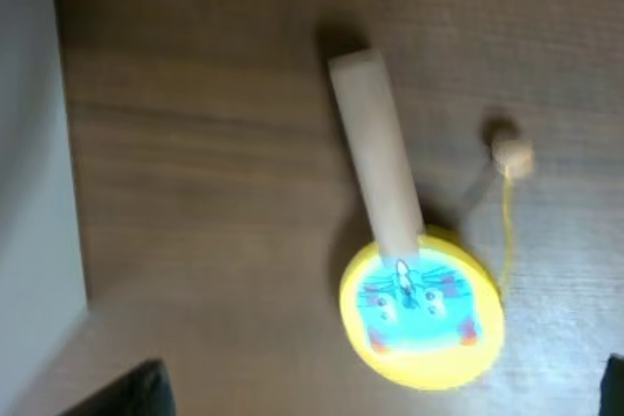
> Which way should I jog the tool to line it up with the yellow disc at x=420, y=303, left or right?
Right, no doubt.
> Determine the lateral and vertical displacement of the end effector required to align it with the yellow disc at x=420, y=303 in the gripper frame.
It's 14 mm right and 24 mm down.
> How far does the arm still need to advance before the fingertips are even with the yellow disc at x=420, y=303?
60 mm.
